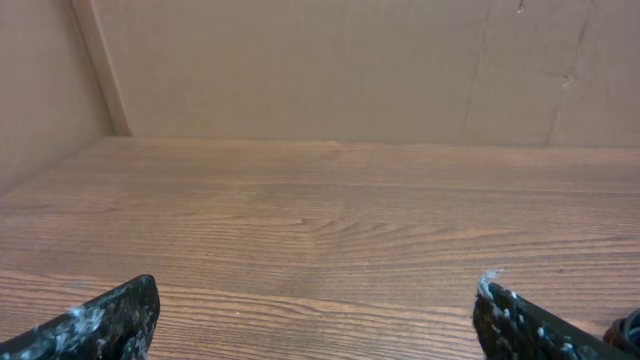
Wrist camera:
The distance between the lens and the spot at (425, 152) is 56.9 cm.
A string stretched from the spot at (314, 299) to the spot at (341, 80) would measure 39.9 cm.
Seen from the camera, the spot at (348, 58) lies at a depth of 55.6 cm.
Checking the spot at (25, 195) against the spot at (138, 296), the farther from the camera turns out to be the spot at (25, 195).
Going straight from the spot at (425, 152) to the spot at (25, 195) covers 64.2 cm.
